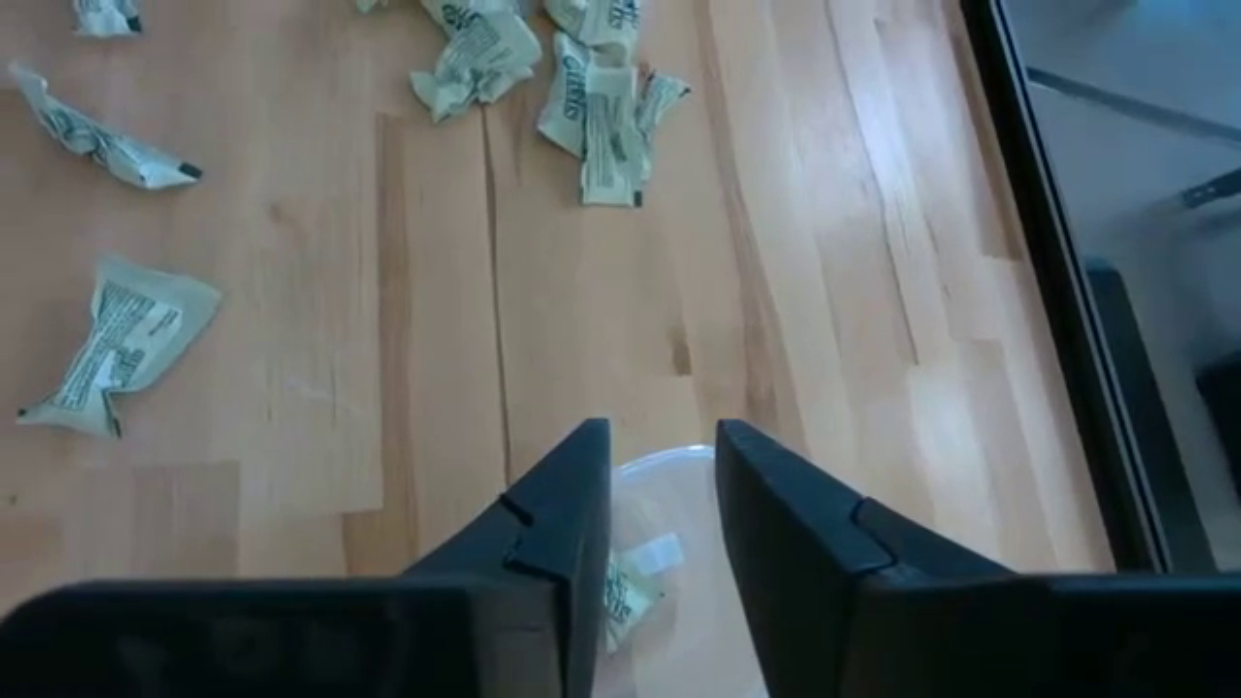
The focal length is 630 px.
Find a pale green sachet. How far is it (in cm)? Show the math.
Location: (152, 307)
Edge pixels: (81, 429), (164, 274)
Span in the image = sqrt((164 - 81)**2 + (429 - 274)**2) = 176 px
Actual span ~ 5.3 cm
Depth = focal length * actual span / span in the image = 630 * 5.3 / 176 = 19.0 cm
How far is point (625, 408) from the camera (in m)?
0.264
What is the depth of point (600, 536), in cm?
8.4
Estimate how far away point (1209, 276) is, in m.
2.303
